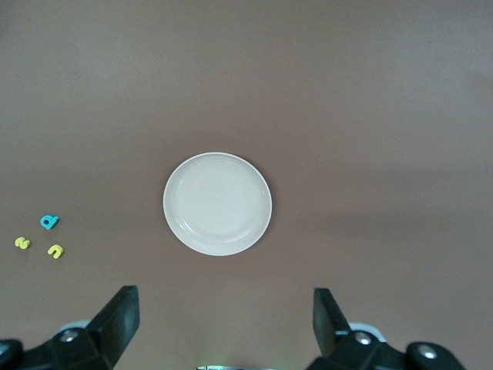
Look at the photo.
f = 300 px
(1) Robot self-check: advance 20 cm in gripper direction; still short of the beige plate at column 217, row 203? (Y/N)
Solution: Y
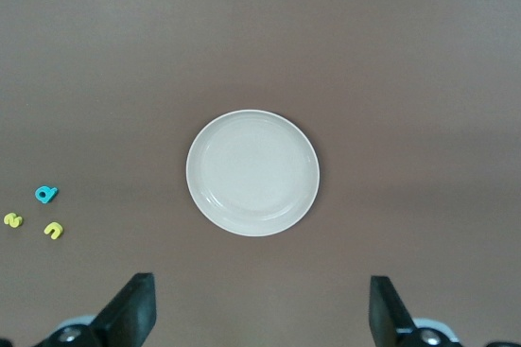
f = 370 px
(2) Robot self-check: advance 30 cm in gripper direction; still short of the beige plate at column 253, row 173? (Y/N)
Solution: Y
